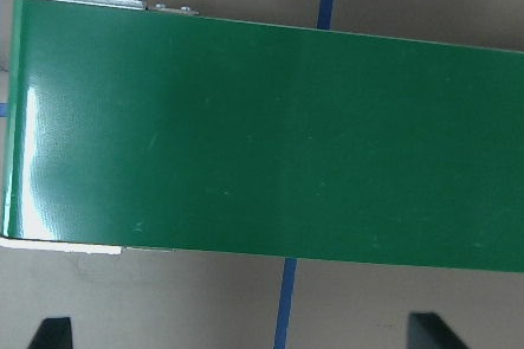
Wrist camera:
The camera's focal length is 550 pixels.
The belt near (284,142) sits 20.4 centimeters from the gripper's fingertips.
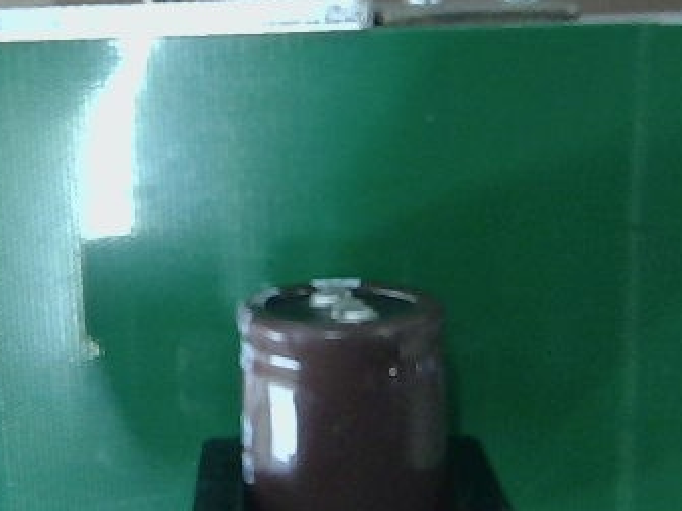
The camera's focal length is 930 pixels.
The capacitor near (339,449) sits 3.5 centimeters from the gripper's fingertips.
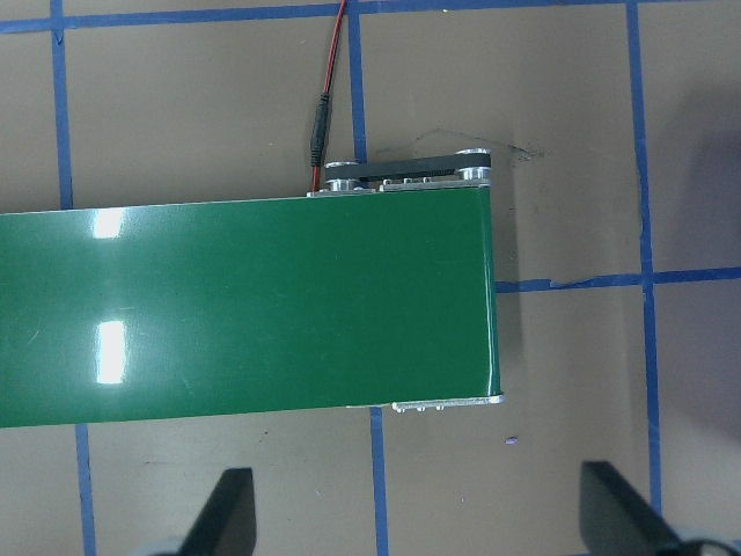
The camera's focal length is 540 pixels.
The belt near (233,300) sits 25.1 centimeters from the gripper's fingertips.
